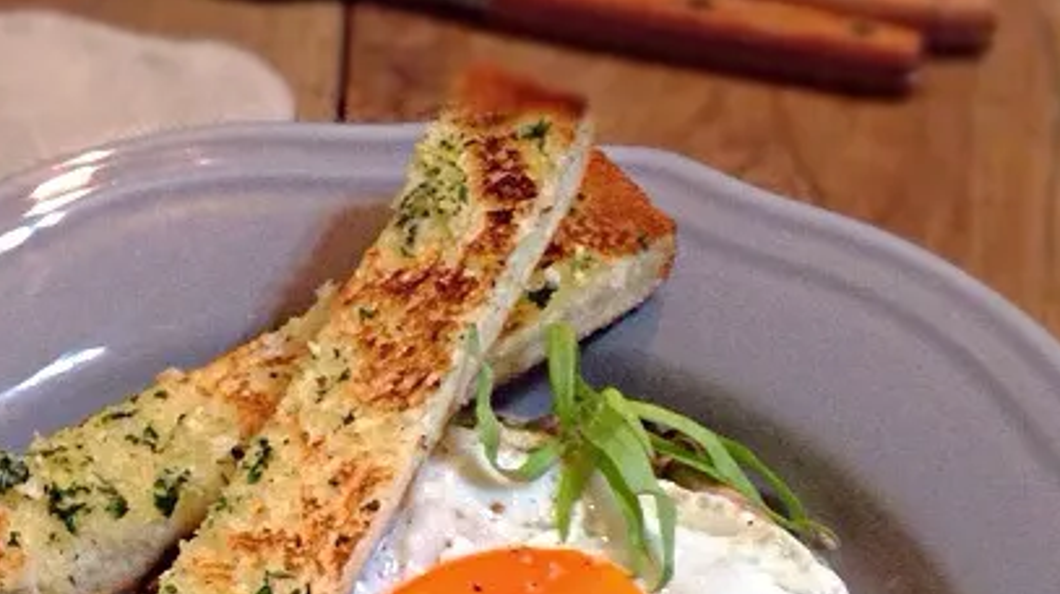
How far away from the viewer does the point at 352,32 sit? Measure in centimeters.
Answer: 51.8
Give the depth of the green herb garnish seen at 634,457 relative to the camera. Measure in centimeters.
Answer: 38.6
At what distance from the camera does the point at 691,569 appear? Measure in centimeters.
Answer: 38.7
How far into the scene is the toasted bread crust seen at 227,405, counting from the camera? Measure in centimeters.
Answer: 39.8
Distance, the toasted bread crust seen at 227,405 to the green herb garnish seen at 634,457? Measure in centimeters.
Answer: 6.0
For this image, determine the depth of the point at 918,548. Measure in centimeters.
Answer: 38.4
